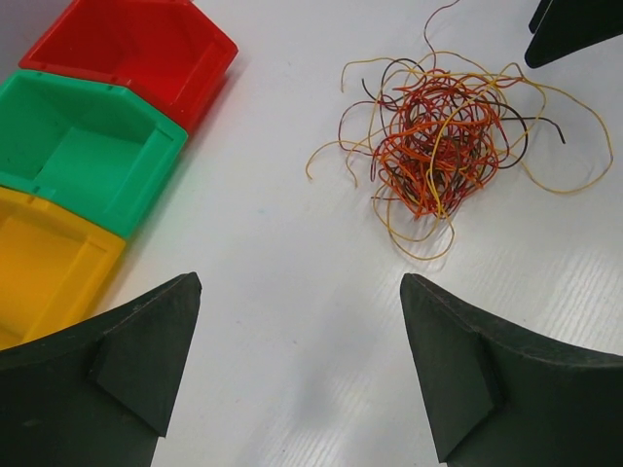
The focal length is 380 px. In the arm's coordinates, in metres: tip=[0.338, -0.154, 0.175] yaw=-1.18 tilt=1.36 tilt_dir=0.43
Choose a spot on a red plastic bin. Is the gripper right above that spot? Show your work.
Red plastic bin: pixel (161, 49)
Where the gripper would land: (346, 352)
Gap right in the image ≈ -0.200 m
Gap up in the image ≈ 0.346 m
Image right, in the arm's axes = (cos(yaw), sin(yaw)) = (cos(-1.18), sin(-1.18)) = (0.381, -0.925)
Image up, in the arm's axes = (-sin(yaw), cos(yaw)) = (0.925, 0.381)
Move = gap right · image right + gap up · image up = -0.200 · (0.381, -0.925) + 0.346 · (0.925, 0.381) = (0.244, 0.317) m
Goal = tip + move = (0.338, -0.154) + (0.244, 0.317) = (0.582, 0.163) m
Length of the move = √(0.244² + 0.317²) = 0.400 m
Lined up (within 0.02 m)? 0.400 ≥ 0.02, so no
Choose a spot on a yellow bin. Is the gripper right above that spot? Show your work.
Yellow bin: pixel (59, 258)
Where the gripper would land: (346, 352)
Gap right in the image ≈ -0.271 m
Gap up in the image ≈ 0.095 m
Image right, in the arm's axes = (cos(yaw), sin(yaw)) = (cos(-1.18), sin(-1.18)) = (0.381, -0.925)
Image up, in the arm's axes = (-sin(yaw), cos(yaw)) = (0.925, 0.381)
Move = gap right · image right + gap up · image up = -0.271 · (0.381, -0.925) + 0.095 · (0.925, 0.381) = (-0.015, 0.287) m
Goal = tip + move = (0.338, -0.154) + (-0.015, 0.287) = (0.323, 0.133) m
Length of the move = √((-0.015)² + 0.287²) = 0.287 m
Lined up (within 0.02 m)? 0.287 ≥ 0.02, so no
